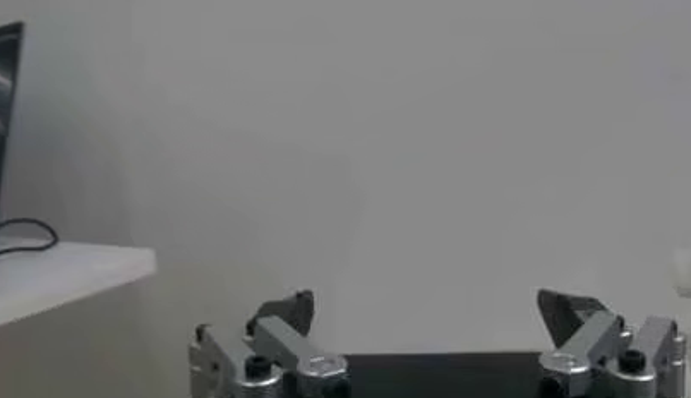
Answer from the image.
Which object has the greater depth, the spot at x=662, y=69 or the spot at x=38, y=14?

spot at x=38, y=14

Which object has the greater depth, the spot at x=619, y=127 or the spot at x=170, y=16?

spot at x=170, y=16

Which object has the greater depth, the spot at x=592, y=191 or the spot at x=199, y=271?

spot at x=199, y=271

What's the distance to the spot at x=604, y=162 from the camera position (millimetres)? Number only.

622

